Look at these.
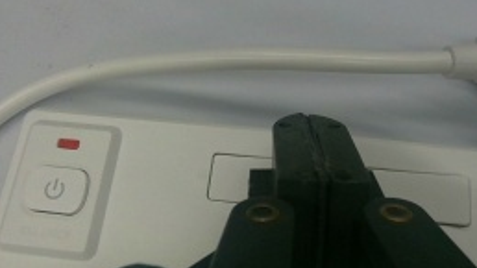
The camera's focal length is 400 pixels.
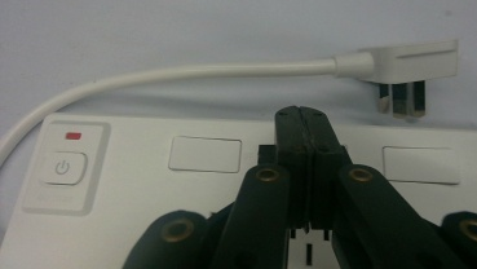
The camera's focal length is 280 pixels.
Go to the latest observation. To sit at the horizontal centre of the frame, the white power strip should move right.
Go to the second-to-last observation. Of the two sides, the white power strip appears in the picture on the left.
